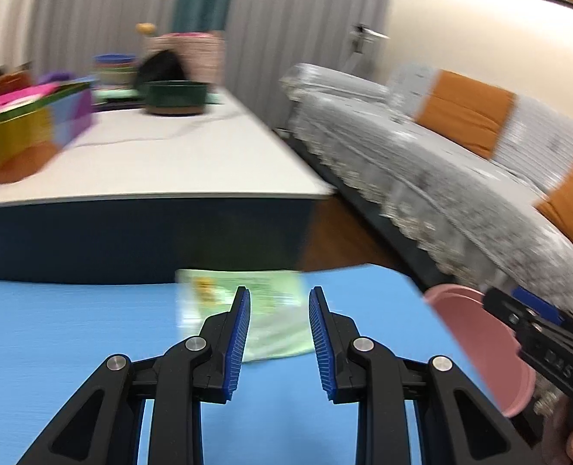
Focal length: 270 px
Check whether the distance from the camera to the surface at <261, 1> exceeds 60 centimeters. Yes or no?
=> yes
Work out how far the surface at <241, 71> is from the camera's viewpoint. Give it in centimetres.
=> 171.1 centimeters
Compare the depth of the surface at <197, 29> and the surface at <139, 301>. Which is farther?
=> the surface at <197, 29>
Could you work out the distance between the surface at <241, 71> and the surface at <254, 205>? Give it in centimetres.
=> 192.0 centimeters
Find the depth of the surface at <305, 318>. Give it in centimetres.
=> 23.5 centimeters
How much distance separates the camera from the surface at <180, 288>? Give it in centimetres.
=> 24.1 centimeters
